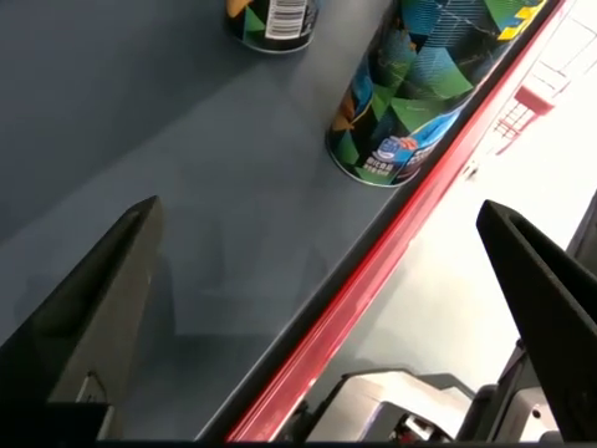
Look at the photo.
Q: In this picture, how far from the camera is point (336, 326)?
A: 0.064 metres
B: 0.034 metres
C: 0.232 metres
D: 0.122 metres
A: C
Q: Point (240, 117) — depth?
A: 0.272 metres
B: 0.038 metres
C: 0.141 metres
D: 0.073 metres
A: A
Q: Tell me how far into the scene point (51, 166) sits, measured from the camera.
A: 0.032 metres
B: 0.062 metres
C: 0.119 metres
D: 0.229 metres
A: D
Q: Depth of point (275, 131) from the viewer?
A: 0.542 metres
B: 0.271 metres
C: 0.136 metres
A: B
Q: Can you tell how far point (297, 71) is from the camera?
A: 0.660 metres
B: 0.302 metres
C: 3.150 metres
D: 1.442 metres
A: B
Q: Roughly how far is point (240, 117) from point (62, 69) in the actual scene?
A: 0.119 metres
B: 0.045 metres
C: 0.073 metres
D: 0.028 metres
A: A
